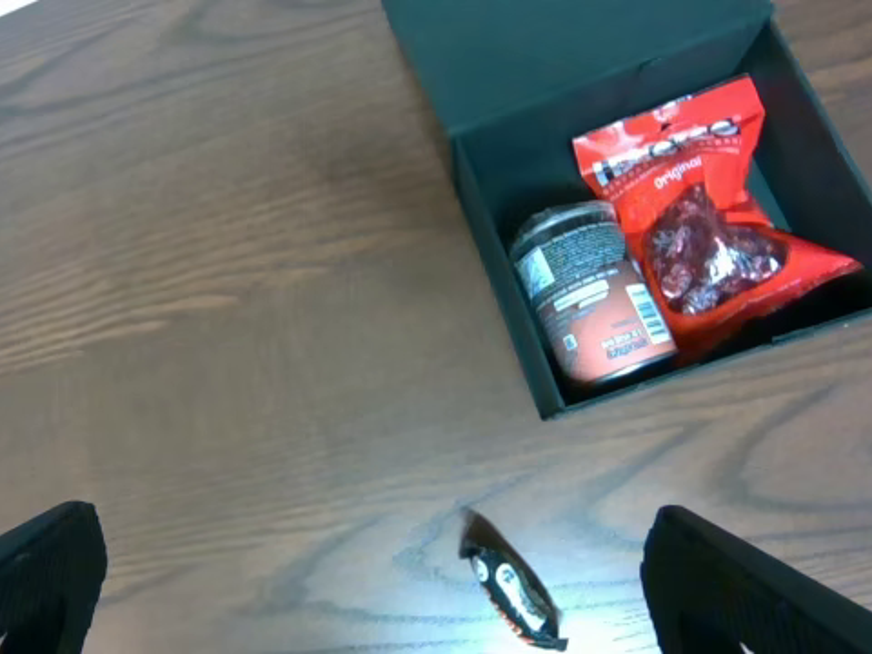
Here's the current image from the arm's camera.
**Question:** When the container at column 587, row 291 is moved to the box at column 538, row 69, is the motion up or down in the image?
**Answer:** up

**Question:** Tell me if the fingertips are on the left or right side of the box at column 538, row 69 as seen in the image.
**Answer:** left

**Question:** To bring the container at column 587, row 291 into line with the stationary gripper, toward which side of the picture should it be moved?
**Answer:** left

